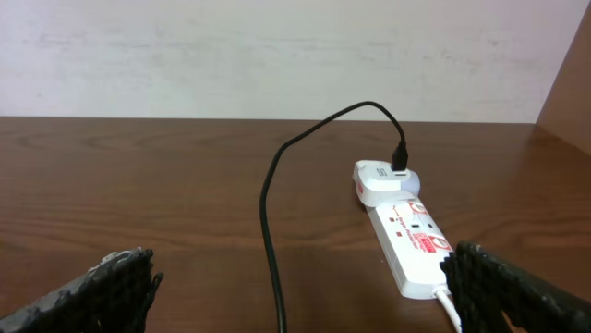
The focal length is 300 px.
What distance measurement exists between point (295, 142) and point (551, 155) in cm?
45.2

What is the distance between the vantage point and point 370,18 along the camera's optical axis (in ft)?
1.735

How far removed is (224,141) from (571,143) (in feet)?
2.122

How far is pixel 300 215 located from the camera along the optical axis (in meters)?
0.367

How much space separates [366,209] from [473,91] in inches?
16.21

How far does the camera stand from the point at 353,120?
0.623 meters

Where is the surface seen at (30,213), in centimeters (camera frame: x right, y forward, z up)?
(-31.8, 35.9, -5.8)

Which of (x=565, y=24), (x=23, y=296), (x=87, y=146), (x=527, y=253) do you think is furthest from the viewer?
(x=565, y=24)

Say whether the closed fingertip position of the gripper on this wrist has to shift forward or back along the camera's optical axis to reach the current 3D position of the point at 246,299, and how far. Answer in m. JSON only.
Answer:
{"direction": "forward", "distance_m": 0.173}

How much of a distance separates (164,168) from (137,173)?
0.126ft

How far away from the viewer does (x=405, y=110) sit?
621 mm

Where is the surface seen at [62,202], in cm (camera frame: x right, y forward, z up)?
(-29.4, 37.8, -4.7)

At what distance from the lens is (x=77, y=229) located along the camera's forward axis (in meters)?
0.337

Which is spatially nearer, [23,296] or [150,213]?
[23,296]

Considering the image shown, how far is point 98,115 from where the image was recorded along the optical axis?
1.944ft

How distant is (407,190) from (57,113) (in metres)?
0.657

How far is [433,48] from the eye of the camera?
559 millimetres

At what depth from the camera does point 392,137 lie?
558 millimetres

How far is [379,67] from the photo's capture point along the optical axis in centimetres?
57.3

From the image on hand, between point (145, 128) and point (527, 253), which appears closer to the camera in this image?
point (527, 253)

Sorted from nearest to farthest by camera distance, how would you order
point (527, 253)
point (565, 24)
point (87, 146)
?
1. point (527, 253)
2. point (87, 146)
3. point (565, 24)

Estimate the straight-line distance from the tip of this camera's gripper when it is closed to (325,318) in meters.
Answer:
0.188

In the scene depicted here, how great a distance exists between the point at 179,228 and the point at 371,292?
0.718 feet

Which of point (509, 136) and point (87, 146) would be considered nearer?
point (87, 146)

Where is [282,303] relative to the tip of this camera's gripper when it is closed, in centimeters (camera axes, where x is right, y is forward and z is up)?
(-0.9, 17.0, -8.8)

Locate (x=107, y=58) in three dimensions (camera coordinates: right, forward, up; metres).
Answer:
(-0.336, 0.538, 0.192)

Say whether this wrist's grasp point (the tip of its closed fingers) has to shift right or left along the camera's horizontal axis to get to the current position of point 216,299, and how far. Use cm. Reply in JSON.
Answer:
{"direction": "left", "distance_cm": 6.8}
